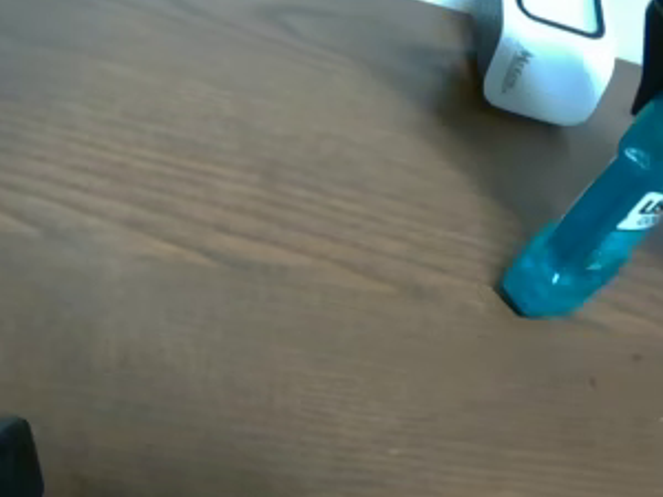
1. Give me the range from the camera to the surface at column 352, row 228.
The depth is 37.1 cm.
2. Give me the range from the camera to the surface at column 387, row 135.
The depth is 44.1 cm.
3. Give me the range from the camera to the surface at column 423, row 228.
The depth is 38.9 cm.
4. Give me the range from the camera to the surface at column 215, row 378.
The depth is 28.6 cm.
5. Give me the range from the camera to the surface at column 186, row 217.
The depth is 34.1 cm.
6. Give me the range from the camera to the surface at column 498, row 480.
The depth is 29.1 cm.
